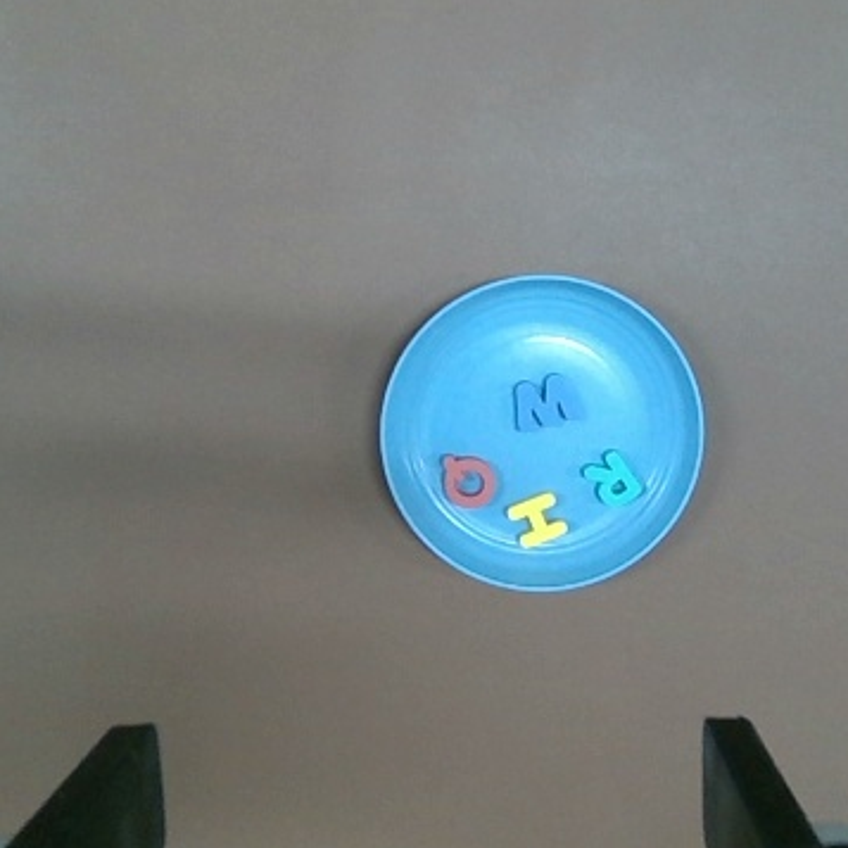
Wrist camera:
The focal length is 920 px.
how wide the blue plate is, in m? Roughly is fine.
0.20
